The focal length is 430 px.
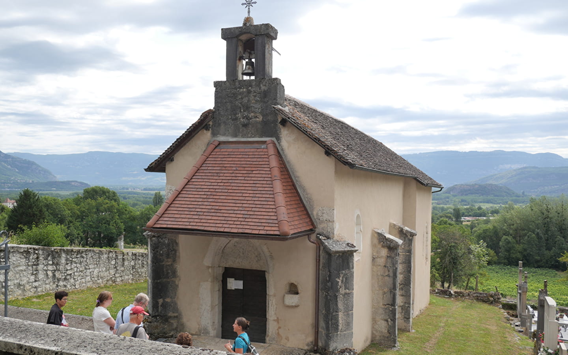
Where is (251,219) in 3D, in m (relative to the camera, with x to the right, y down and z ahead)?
(-0.75, 0.99, 10.11)

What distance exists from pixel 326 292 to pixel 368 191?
4.51 metres

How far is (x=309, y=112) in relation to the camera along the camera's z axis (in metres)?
14.5

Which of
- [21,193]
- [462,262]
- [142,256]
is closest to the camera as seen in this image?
[142,256]

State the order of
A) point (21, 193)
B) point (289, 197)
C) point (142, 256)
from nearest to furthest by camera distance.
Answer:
point (289, 197) → point (142, 256) → point (21, 193)

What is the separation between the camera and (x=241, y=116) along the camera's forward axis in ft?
40.0

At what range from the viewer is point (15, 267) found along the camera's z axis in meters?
15.6

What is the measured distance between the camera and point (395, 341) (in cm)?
1355

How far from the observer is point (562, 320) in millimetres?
24078

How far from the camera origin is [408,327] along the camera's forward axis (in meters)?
16.0

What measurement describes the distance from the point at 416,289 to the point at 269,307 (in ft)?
35.3

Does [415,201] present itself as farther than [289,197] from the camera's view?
Yes

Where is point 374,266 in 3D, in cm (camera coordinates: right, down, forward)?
(291, 289, 1392)

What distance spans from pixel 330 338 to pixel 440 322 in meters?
10.2

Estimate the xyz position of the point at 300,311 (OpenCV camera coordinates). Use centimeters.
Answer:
(42, 346, 1109)

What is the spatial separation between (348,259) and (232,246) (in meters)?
3.19

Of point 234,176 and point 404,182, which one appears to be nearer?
point 234,176

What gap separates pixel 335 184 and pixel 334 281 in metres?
2.49

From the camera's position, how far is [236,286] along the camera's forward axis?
12.0 m

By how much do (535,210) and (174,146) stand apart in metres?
68.8

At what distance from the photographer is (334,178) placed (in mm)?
11328

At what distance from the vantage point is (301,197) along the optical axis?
11.5m

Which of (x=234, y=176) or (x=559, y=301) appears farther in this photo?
(x=559, y=301)
